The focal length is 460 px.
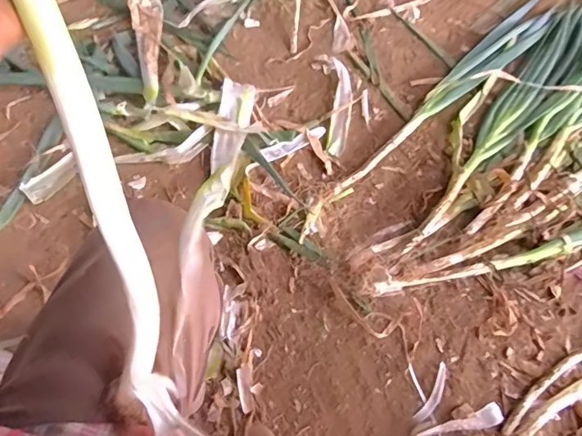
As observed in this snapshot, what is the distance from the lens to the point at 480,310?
33.28 inches

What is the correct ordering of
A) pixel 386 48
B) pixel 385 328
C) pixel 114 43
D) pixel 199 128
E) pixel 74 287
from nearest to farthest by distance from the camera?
pixel 74 287
pixel 385 328
pixel 199 128
pixel 114 43
pixel 386 48

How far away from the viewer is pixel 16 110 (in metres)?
0.898

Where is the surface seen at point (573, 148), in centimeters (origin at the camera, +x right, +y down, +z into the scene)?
(58.4, -14.4, 99.2)

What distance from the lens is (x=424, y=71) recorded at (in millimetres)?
1077

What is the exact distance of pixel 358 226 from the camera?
0.891m

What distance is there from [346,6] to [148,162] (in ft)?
2.088

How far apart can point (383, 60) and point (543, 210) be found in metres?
0.472

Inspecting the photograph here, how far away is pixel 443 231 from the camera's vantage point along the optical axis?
2.929ft

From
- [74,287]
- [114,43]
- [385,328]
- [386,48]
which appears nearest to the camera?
[74,287]

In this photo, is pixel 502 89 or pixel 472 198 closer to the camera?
pixel 472 198

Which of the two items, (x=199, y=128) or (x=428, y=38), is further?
(x=428, y=38)

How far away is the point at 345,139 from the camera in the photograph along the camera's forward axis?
0.967m

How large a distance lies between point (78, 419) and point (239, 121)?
676 millimetres

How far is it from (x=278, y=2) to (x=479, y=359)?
88.8 centimetres

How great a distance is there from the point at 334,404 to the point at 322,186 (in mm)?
386

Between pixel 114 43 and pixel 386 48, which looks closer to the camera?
pixel 114 43

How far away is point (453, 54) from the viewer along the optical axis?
43.89 inches

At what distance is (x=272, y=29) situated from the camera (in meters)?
1.076

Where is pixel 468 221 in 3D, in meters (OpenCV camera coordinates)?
(0.340, 0.007, 0.905)

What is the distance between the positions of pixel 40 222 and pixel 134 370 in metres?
0.602

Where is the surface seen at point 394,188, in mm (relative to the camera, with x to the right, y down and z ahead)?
(204, -58, 932)

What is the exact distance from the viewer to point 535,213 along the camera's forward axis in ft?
2.960
